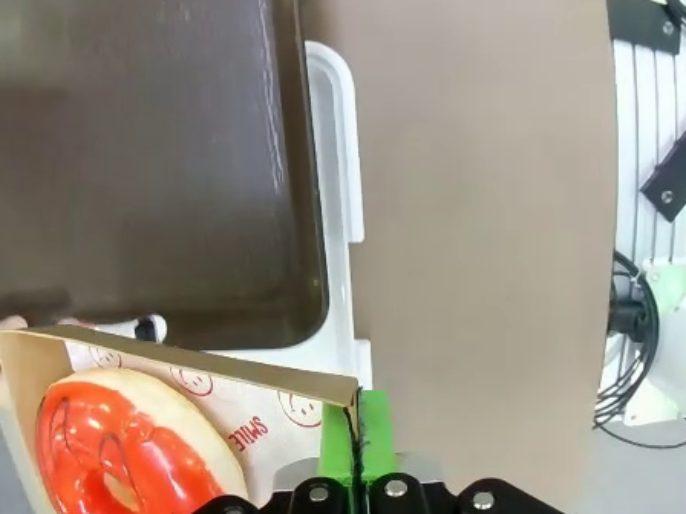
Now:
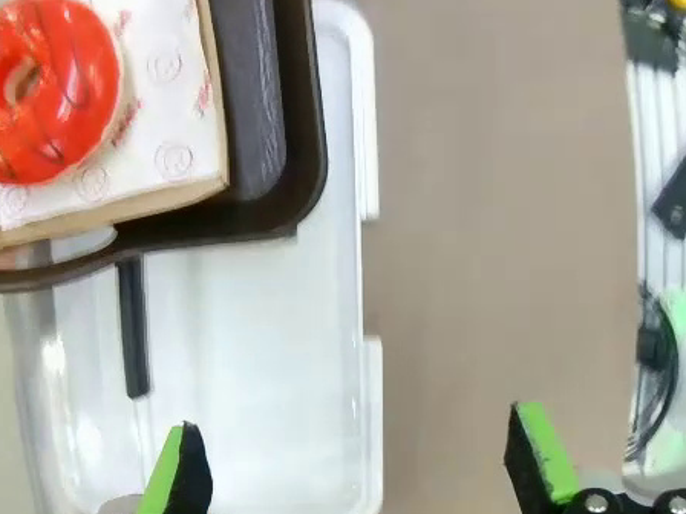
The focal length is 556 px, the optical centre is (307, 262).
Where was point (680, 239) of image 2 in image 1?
[670, 217]
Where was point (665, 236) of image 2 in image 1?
[655, 213]
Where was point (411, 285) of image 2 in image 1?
[401, 292]
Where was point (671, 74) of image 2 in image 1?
[671, 55]
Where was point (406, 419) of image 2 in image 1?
[401, 398]
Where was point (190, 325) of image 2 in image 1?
hidden
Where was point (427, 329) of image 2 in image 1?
[417, 328]
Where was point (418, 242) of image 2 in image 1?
[407, 256]
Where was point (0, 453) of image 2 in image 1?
hidden
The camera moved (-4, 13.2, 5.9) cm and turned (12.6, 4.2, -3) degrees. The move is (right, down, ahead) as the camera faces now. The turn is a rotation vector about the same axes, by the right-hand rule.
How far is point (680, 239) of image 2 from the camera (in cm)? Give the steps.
Match in image 1: (670, 217)
Lens distortion: too large to triangulate
Depth ≈ 56.8 cm
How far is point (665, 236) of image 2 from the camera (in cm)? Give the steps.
Match in image 1: (655, 213)
Lens distortion: too large to triangulate
Depth ≈ 58.2 cm
